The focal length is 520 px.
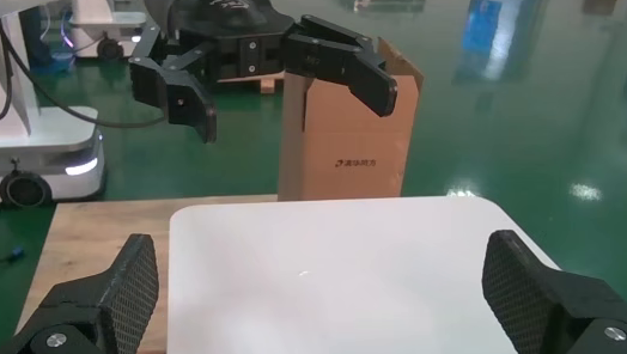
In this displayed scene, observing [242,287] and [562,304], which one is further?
[242,287]

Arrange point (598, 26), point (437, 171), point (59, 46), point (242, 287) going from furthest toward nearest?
point (598, 26) > point (59, 46) > point (437, 171) > point (242, 287)

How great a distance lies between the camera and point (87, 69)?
11.052 ft

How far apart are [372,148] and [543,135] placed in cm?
184.4

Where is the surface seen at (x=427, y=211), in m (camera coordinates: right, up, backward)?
(0.193, -0.059, -0.897)

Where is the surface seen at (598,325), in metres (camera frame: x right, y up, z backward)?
(0.055, -0.029, -0.101)

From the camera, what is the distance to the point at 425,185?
7.599 ft

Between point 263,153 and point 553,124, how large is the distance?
5.301 ft

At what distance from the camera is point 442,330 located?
65.1 cm

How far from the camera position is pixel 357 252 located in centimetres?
78.4

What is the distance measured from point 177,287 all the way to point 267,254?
14.5 cm

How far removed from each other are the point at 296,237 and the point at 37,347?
2.380ft

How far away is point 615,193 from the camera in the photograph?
7.634 ft

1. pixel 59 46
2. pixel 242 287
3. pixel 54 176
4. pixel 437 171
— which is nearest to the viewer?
pixel 242 287

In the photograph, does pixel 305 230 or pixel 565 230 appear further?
pixel 565 230

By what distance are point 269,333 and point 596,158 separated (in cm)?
245.8

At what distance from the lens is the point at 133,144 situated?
8.407 feet

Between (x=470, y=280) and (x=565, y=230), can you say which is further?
(x=565, y=230)

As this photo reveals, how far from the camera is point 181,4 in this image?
37.2 cm

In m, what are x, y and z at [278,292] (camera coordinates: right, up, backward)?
(-0.049, -0.157, -0.699)

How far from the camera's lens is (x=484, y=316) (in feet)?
2.225

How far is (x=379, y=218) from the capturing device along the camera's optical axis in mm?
870

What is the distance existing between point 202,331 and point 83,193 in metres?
1.633
